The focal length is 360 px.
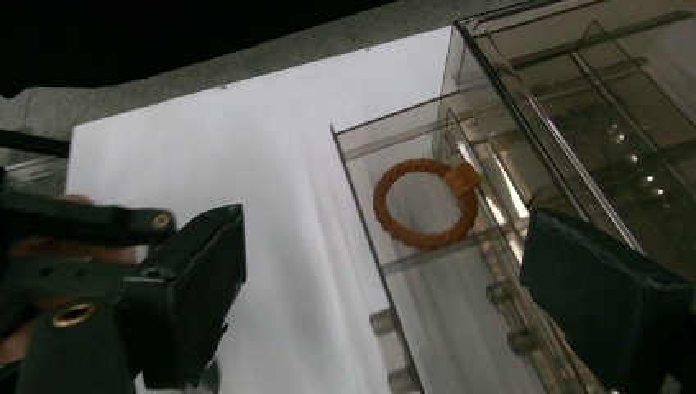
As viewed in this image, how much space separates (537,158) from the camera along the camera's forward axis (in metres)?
0.134

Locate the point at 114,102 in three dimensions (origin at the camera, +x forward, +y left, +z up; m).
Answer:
(1.226, 0.807, 0.326)

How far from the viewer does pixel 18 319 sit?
0.121 metres

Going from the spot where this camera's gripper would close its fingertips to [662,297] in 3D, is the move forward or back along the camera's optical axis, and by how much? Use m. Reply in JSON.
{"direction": "back", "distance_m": 0.052}

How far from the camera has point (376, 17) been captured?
1.221 metres

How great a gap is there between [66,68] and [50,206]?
122.1 cm

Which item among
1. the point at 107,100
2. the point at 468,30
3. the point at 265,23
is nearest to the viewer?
the point at 468,30

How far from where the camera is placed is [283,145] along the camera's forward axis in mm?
272

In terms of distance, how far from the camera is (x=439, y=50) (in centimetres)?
30.2

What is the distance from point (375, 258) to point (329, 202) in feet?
0.312

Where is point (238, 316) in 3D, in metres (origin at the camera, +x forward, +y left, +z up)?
(0.219, 0.067, -0.073)

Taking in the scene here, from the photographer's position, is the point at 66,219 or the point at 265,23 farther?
the point at 265,23

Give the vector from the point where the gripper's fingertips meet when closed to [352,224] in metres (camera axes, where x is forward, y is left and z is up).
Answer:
(0.126, 0.006, -0.012)

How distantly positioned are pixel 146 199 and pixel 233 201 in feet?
0.223

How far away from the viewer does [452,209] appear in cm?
23.2

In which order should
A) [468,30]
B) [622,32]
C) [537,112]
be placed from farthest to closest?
[622,32] → [468,30] → [537,112]

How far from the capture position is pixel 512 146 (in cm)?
14.9

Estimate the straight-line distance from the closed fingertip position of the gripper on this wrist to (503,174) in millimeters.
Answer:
84

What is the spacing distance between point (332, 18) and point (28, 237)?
1192 millimetres

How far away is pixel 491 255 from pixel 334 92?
0.174 metres

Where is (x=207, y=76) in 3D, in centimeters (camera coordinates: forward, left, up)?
(120.8, 47.4, 40.9)

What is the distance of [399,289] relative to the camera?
0.707ft

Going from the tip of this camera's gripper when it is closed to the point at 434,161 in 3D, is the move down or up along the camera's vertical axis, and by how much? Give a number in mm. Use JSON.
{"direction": "up", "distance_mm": 26}

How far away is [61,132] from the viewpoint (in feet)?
3.937

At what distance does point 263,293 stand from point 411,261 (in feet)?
0.309

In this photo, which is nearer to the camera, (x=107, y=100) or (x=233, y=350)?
(x=233, y=350)
